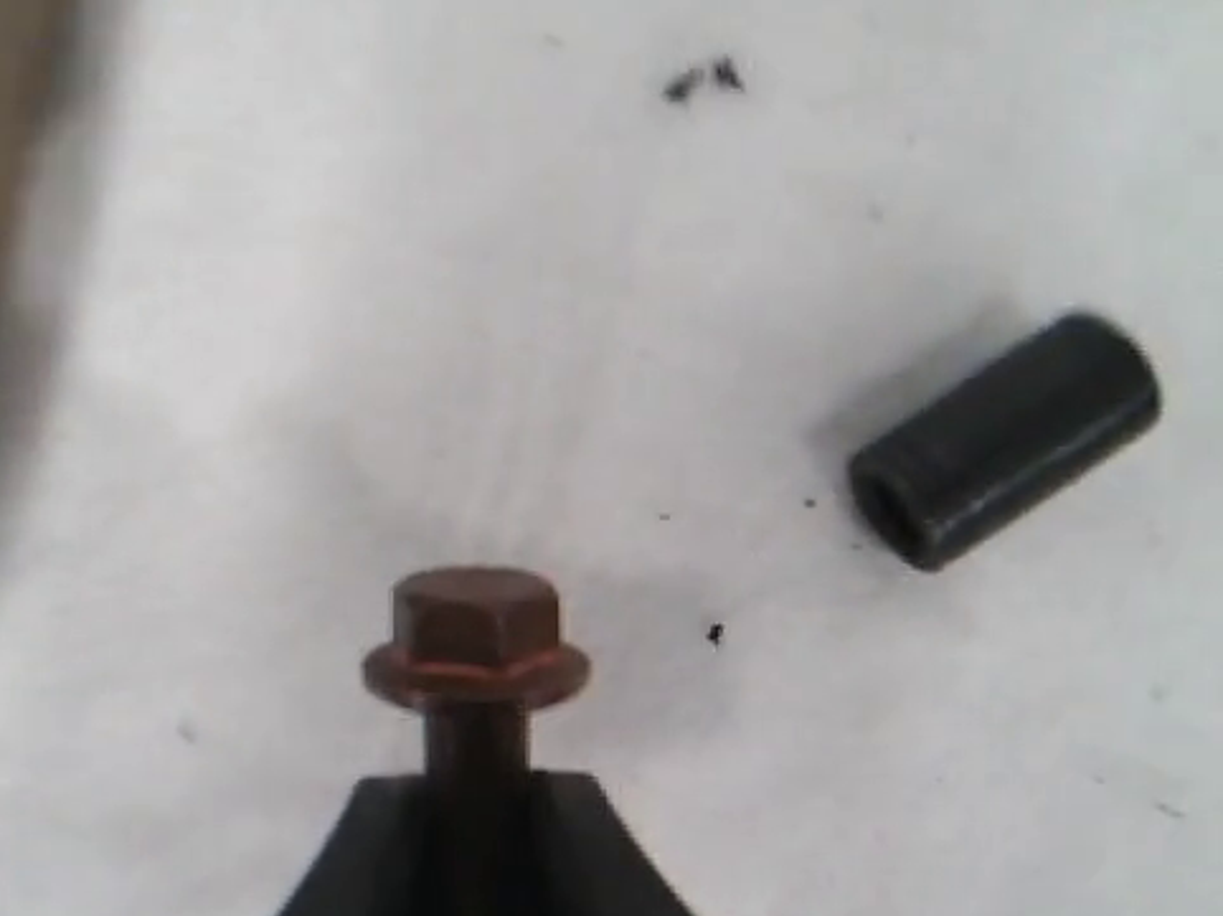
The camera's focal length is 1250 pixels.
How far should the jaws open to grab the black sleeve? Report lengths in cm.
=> The true width of the black sleeve is 1.7 cm.
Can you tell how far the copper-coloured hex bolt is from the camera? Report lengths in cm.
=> From the viewpoint of this photo, the copper-coloured hex bolt is 10.5 cm away.
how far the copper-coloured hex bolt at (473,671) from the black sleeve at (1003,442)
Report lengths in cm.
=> The distance of the copper-coloured hex bolt from the black sleeve is about 7.7 cm.
